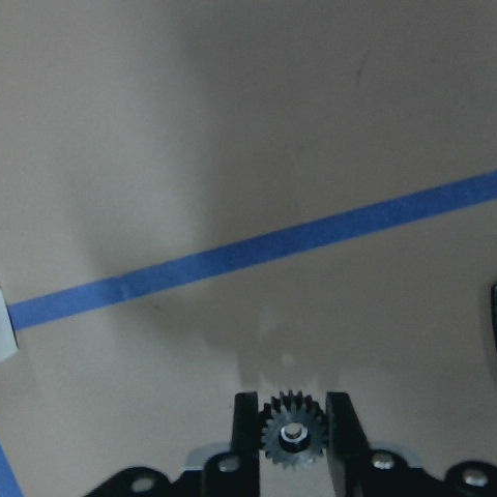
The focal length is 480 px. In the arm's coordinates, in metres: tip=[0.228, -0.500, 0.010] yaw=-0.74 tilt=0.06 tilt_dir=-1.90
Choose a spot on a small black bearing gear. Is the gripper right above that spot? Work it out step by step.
Small black bearing gear: at (291, 437)
Going straight down, the gripper lands at: (291, 422)
Offset right in the image ≈ -0.001 m
Offset up in the image ≈ 0.002 m
Image right, in the arm's axes = (cos(yaw), sin(yaw)) = (cos(-0.74), sin(-0.74)) = (0.738, -0.674)
Image up, in the arm's axes = (-sin(yaw), cos(yaw)) = (0.674, 0.738)
Move = offset right * image right + offset up * image up = -0.001 * (0.738, -0.674) + 0.002 * (0.674, 0.738) = (0.001, 0.002) m
New position = tip + move = (0.228, -0.500) + (0.001, 0.002) = (0.229, -0.498) m
Length of the move = sqrt(0.001^2 + 0.002^2) = 0.002 m
Lined up (within 0.02 m)? 0.002 < 0.02, so yes
